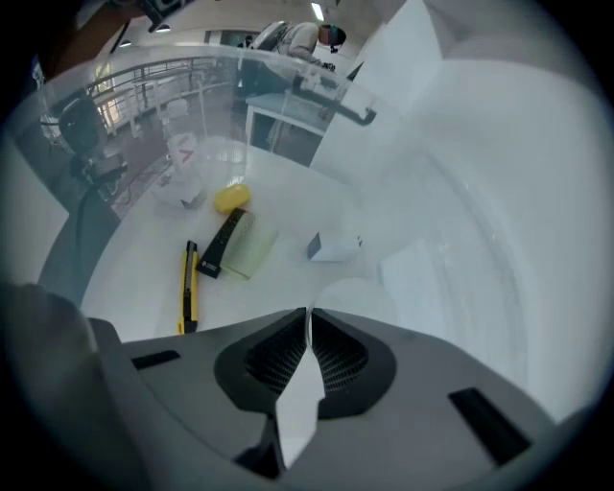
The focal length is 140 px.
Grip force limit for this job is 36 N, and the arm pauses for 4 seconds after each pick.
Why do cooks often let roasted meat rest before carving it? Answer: Resting helps the meat keep more of its juices when it is cut.
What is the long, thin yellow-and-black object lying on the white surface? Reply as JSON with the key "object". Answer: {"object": "utility knife"}
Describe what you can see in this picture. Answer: Your gripper is over a white tabletop holding a few small items, with a railing and a person in the room behind it.
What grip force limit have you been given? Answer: Your grip force limit is 36 N.
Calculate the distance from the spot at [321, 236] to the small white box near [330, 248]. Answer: ~2.9 cm
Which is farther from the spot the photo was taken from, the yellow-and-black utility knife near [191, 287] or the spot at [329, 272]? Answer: The spot at [329, 272]
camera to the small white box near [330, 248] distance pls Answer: ~27.5 cm
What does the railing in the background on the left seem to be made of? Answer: The railing seems to be made of metal.
